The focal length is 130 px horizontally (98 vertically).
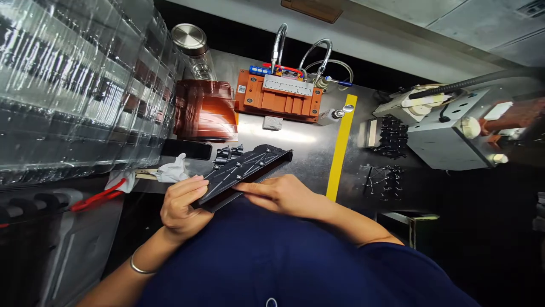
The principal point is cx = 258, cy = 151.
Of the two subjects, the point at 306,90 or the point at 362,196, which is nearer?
the point at 306,90

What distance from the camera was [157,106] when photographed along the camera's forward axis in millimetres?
345

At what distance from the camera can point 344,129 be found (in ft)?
1.894

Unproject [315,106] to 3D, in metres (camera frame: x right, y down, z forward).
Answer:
(0.198, -0.208, 0.466)

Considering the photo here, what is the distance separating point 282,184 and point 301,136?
0.417 meters

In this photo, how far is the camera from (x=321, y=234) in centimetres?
22.1

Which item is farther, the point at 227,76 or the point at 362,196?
the point at 362,196

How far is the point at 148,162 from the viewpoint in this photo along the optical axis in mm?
398

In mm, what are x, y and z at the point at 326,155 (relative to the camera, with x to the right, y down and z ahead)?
(290, 21, 566)

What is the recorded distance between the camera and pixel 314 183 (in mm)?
552

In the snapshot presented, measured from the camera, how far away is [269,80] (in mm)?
413

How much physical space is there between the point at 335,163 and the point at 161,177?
658 millimetres

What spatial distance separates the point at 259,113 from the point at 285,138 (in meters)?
0.169

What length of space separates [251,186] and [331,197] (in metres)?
0.519

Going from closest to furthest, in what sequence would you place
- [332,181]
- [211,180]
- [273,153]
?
[211,180], [273,153], [332,181]

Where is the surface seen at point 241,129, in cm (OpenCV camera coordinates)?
(-6.4, -11.1, 51.1)

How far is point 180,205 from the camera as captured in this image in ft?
0.540

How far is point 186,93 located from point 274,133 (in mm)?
357

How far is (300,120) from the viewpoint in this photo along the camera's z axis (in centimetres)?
52.0

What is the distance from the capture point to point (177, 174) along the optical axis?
44.7 centimetres

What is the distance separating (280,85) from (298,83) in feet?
0.215

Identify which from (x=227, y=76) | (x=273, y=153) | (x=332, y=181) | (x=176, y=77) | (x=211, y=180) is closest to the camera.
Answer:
(x=211, y=180)

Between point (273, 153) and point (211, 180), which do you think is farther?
point (273, 153)
